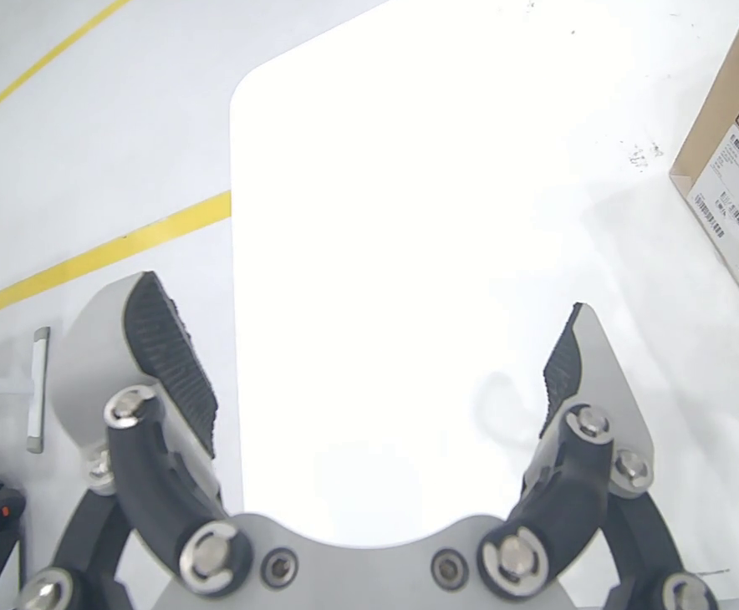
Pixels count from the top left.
measured depth of the point at (167,321)	11.0 centimeters.
the point at (257,25) farther than the point at (417,126) by	104.4 centimeters.
Euclidean distance the point at (394,64) to the point at (63,88)	237.2 centimeters.
the point at (40,142) depth estimate	189.7 centimeters.
d_depth(the point at (63,88), the point at (278,438))	153.7 centimeters.
sensor-to-point at (394,64) distance	41.2 centimeters.
